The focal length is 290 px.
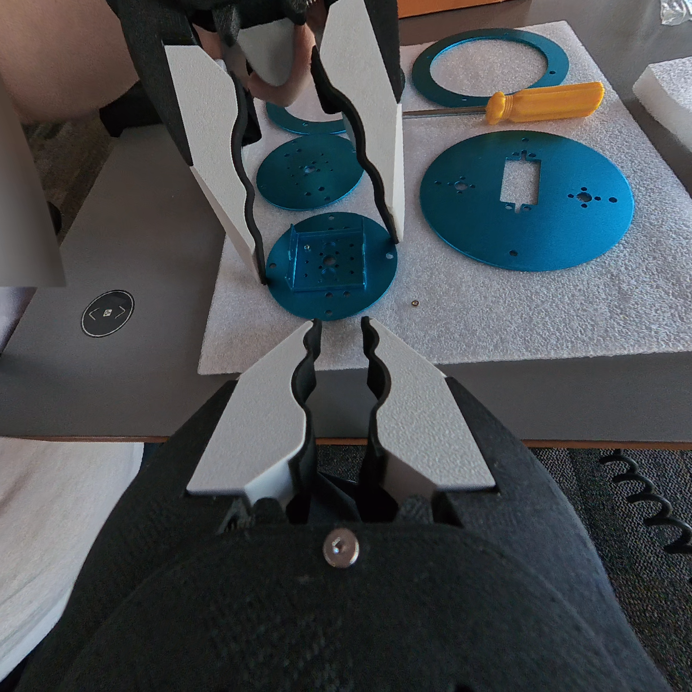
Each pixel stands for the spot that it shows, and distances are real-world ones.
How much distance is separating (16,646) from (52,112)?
1.351ft

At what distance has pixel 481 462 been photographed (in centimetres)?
6.8

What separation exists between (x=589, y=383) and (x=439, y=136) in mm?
194

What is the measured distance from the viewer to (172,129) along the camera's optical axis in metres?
0.128

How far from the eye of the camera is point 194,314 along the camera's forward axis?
179 mm

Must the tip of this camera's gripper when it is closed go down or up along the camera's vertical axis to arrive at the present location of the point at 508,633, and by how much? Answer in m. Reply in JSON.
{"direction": "down", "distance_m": 0.054}

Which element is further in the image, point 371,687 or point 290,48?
point 290,48

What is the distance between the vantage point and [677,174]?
0.582ft

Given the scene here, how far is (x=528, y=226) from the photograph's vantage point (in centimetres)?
17.0

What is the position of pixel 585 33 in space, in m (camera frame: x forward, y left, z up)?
(0.249, -0.205, 0.268)

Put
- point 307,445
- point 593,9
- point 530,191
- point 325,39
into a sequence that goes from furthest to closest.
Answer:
point 593,9 → point 530,191 → point 325,39 → point 307,445

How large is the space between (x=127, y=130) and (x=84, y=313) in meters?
0.204

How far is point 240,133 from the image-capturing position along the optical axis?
138mm

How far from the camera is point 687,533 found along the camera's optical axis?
1.247 ft

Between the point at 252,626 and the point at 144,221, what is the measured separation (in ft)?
0.861

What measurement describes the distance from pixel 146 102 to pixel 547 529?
0.392 m

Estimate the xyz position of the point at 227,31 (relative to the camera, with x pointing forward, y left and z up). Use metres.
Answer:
(0.116, 0.047, 0.126)

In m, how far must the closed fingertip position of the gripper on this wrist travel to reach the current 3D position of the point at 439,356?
0.053

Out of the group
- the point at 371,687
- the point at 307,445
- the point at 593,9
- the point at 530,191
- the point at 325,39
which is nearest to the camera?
the point at 371,687

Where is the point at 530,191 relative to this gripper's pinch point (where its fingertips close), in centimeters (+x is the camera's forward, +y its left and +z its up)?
(2.9, -11.7, 8.4)

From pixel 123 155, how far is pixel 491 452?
357mm

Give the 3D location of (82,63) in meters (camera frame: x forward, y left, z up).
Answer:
(0.216, 0.196, 0.210)

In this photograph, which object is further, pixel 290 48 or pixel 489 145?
pixel 489 145

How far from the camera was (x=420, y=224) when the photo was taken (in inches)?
7.22

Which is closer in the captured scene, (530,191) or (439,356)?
(439,356)

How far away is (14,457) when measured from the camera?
0.178m

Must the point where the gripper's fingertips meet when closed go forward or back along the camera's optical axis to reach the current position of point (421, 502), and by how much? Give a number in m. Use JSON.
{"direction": "back", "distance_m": 0.093}
